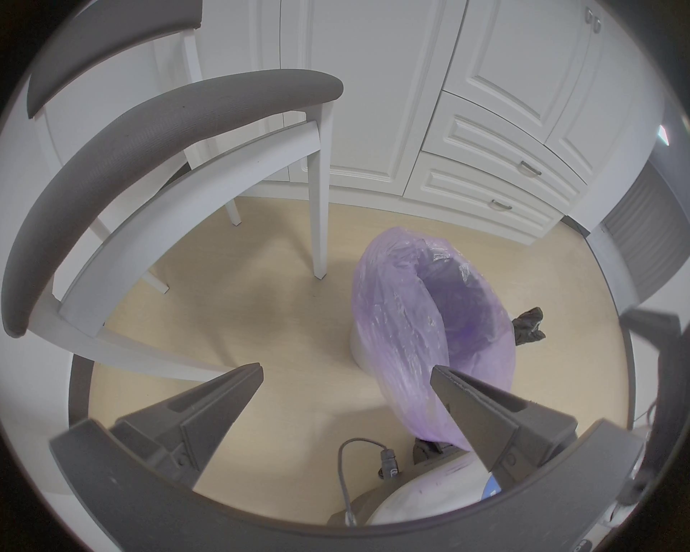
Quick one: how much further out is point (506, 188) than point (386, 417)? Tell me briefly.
Close to 144 millimetres.
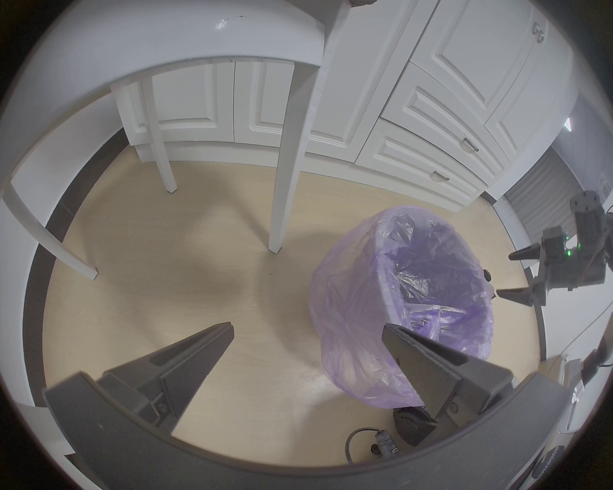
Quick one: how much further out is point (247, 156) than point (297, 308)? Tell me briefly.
Close to 155 millimetres.
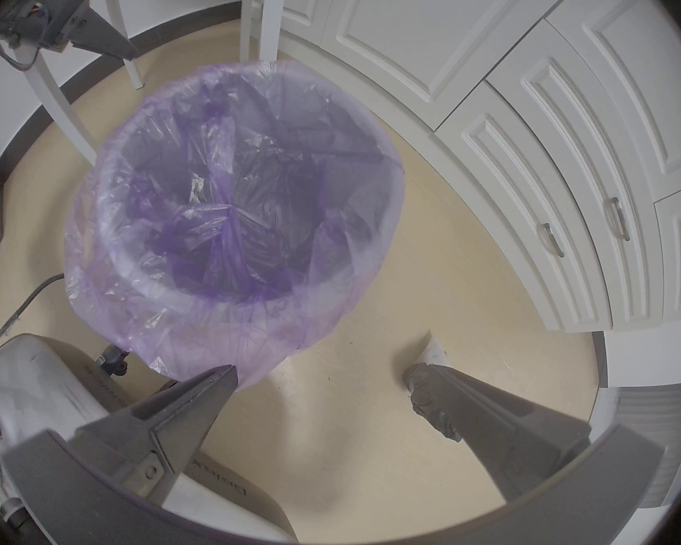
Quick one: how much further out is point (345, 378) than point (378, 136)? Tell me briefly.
Close to 192 millimetres.
